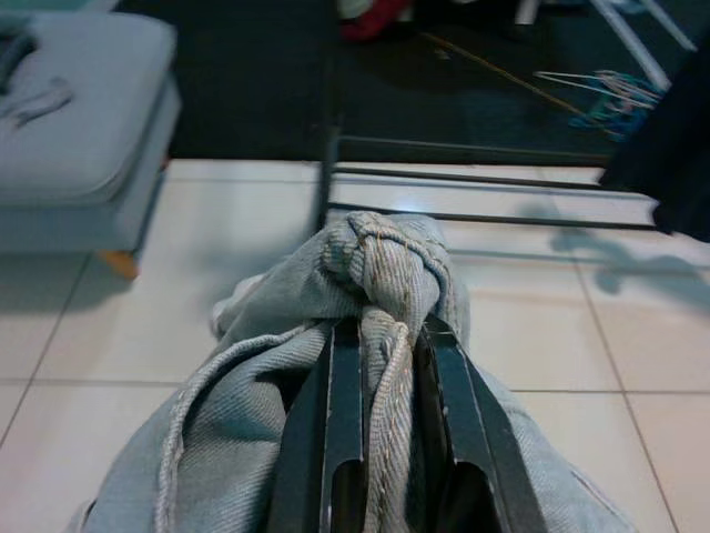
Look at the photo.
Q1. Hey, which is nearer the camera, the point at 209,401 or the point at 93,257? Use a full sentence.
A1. Of the point at 209,401 and the point at 93,257, nearest the camera position is the point at 209,401.

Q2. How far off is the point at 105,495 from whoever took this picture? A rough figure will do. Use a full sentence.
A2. Along the camera's viewing axis, the point at 105,495 is 9 centimeters out.

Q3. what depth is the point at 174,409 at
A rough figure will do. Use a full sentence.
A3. The point at 174,409 lies at roughly 9 centimeters from the camera.

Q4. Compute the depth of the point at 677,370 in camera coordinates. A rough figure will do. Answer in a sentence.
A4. The distance between the camera and the point at 677,370 comes out to 87 centimeters.

